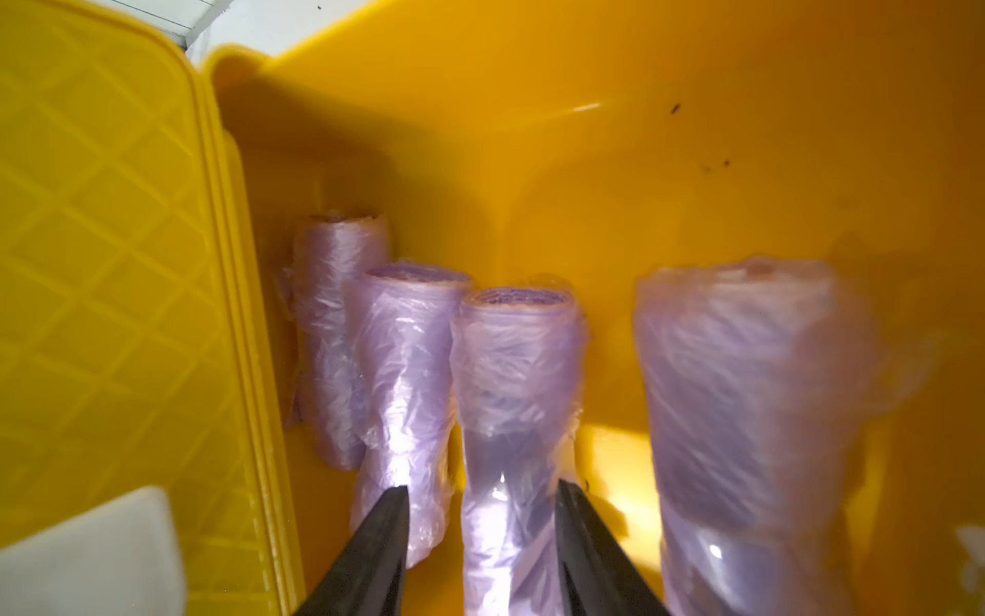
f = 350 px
the lavender roll at (x=405, y=298) offset from the fingertips along pointing direction (inches): 1.3
measured fingertip distance to the purple roll at (x=340, y=247) (inches): 3.5
lateral move to align with the lavender roll at (x=405, y=298) (inches; positive means right): -0.9
